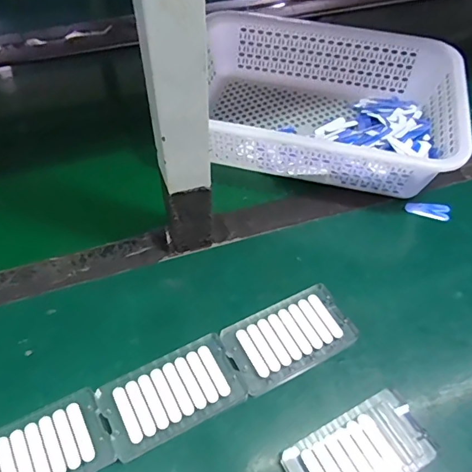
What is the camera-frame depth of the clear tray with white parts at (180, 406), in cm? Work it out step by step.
Edges: (111, 435), (237, 372)
Real span across the line of sight ≈ 12.6 cm
Apparent span = √((237 − 111)² + (435 − 372)²) = 141 px
Focal length ≈ 430 px
Distance from the camera = focal length × real span / apparent span = 430 × 12.6 / 141 = 38.4 cm
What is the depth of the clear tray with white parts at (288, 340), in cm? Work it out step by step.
Edges: (235, 366), (340, 311)
Real span across the line of sight ≈ 11.6 cm
Apparent span = √((340 − 235)² + (366 − 311)²) = 119 px
Distance from the camera = focal length × real span / apparent span = 430 × 11.6 / 119 = 41.9 cm
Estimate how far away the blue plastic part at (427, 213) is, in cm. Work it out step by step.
Edges: (404, 208), (450, 214)
Real span across the line of sight ≈ 5.7 cm
Apparent span = √((450 − 404)² + (214 − 208)²) = 46 px
Distance from the camera = focal length × real span / apparent span = 430 × 5.7 / 46 = 53.3 cm
